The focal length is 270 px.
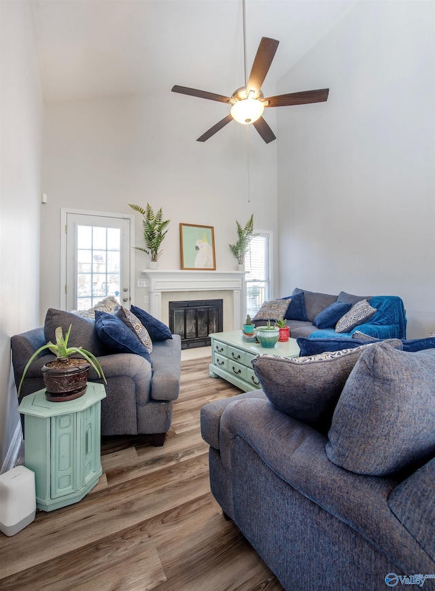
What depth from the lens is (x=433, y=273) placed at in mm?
3201

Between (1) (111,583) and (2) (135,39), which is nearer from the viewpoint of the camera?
(1) (111,583)

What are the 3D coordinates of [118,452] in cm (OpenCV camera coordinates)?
(-66, 105, 178)

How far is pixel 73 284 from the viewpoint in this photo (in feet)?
12.2

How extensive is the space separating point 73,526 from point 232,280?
4.07m

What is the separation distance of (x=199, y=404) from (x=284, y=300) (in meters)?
2.55

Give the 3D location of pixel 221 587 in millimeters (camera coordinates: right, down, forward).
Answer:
(16, 1079, 982)

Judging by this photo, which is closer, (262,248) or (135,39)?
(135,39)

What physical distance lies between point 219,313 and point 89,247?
2403 mm

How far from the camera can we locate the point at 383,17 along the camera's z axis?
3582mm

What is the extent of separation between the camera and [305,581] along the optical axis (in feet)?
2.61

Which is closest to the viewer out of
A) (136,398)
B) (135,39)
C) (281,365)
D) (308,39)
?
(281,365)

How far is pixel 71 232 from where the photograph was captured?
3.70 meters

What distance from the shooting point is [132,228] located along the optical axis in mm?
4109

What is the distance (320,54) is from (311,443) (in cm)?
601

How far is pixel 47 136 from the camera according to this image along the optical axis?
140 inches

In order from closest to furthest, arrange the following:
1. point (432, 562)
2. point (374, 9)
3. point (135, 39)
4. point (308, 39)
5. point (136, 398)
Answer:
1. point (432, 562)
2. point (136, 398)
3. point (135, 39)
4. point (374, 9)
5. point (308, 39)

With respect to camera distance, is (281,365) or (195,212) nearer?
(281,365)

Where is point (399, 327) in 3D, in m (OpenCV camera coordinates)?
(2.20, 0.38, 3.22)

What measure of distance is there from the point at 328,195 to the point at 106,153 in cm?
363

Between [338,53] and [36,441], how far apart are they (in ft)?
19.9

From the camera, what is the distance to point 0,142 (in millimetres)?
1504

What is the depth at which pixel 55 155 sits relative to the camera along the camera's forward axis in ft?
11.9
